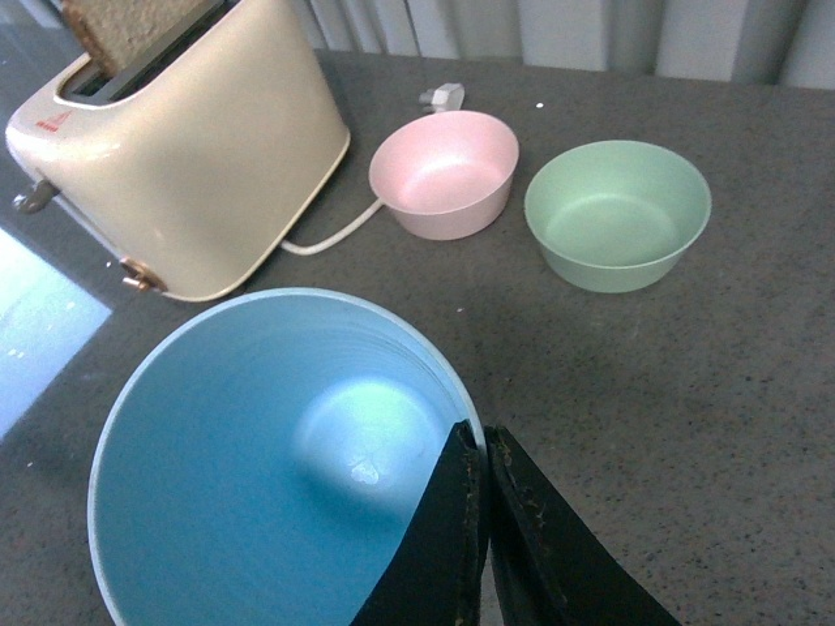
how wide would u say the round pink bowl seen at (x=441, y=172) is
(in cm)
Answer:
11.2 cm
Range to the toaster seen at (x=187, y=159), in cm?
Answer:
34.1 cm
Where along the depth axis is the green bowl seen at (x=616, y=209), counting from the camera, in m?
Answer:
0.389 m
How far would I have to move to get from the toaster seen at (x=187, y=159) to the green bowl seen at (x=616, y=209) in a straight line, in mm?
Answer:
306 mm
